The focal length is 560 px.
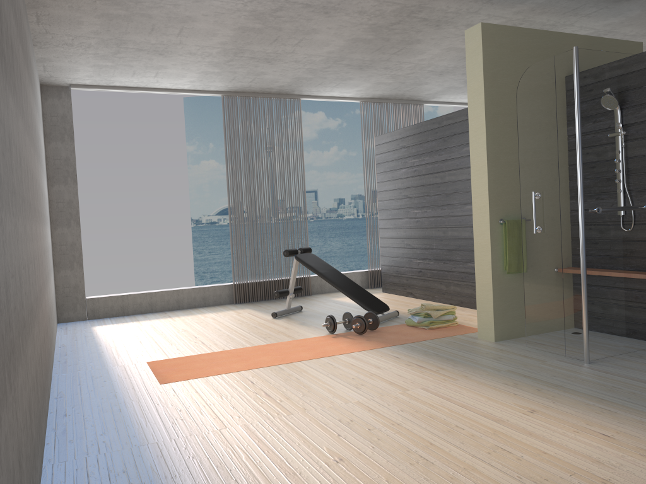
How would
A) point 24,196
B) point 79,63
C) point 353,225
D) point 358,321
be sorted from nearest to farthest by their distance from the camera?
point 24,196 → point 358,321 → point 79,63 → point 353,225

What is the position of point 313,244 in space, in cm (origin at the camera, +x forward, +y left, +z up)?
(3721, 65, -15)

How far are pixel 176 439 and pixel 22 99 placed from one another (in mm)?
1953

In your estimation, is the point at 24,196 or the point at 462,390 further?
the point at 462,390

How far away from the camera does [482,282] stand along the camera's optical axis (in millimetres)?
4535

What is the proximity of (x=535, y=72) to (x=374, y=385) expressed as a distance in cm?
243

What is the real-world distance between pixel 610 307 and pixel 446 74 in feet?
13.3

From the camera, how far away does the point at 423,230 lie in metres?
6.75

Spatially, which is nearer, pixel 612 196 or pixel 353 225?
pixel 612 196

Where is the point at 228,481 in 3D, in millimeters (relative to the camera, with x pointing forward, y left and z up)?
(2275, 386, -976)

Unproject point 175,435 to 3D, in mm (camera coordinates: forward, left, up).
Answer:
(2810, 743, -975)

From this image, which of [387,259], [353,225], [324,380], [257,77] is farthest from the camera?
[353,225]

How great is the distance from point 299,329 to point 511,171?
241cm

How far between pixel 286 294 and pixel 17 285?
4.29 metres

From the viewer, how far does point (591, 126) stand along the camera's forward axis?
3674mm

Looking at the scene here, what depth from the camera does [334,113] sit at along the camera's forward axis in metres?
36.7

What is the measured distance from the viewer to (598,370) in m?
3.52

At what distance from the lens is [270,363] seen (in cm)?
413

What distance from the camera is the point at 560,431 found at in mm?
2605

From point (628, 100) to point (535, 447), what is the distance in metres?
2.58

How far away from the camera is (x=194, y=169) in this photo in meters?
37.7

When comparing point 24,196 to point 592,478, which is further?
point 24,196

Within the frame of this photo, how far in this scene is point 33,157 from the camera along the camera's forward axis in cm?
373
